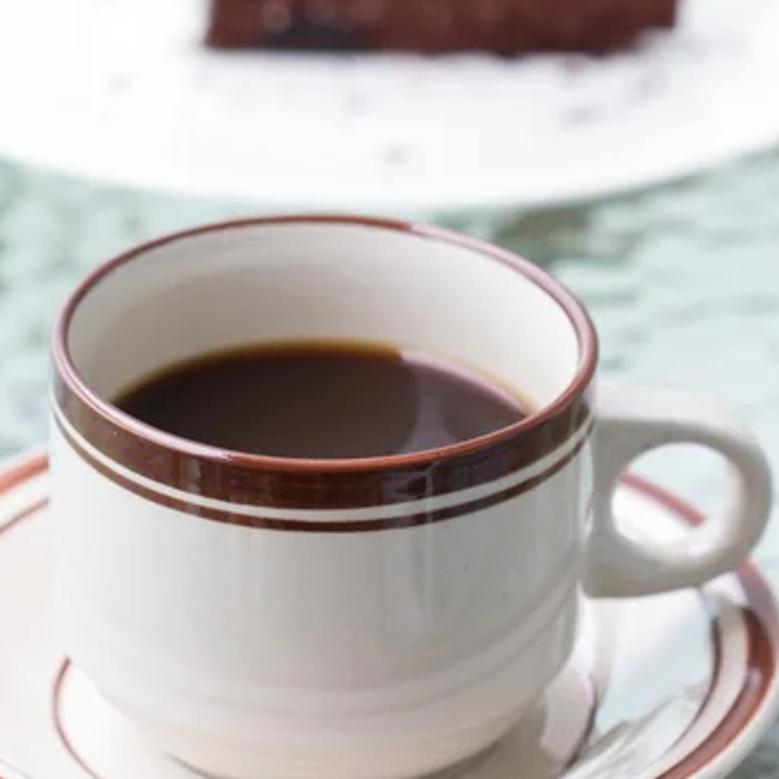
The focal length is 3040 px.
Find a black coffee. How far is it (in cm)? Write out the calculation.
Location: (323, 400)
Edges: (117, 400), (525, 409)
Span in the image = √((525 - 117)² + (409 - 400)²) = 408 px
Actual span ≈ 6.6 cm
Depth = focal length × actual span / span in the image = 3040 × 6.6 / 408 = 49.2 cm
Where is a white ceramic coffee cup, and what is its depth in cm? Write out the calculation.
Location: (350, 547)
Edges: (60, 527), (764, 481)
Span in the image = √((764 - 60)² + (527 - 481)²) = 706 px
Actual span ≈ 10.5 cm
Depth = focal length × actual span / span in the image = 3040 × 10.5 / 706 = 45.2 cm
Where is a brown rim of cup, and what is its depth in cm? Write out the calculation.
Location: (308, 472)
Edges: (62, 415), (589, 407)
Span in the image = √((589 - 62)² + (415 - 407)²) = 527 px
Actual span ≈ 7.7 cm
Depth = focal length × actual span / span in the image = 3040 × 7.7 / 527 = 44.4 cm
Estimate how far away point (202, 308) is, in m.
0.503
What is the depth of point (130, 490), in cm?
44.8
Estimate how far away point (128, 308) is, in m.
0.492
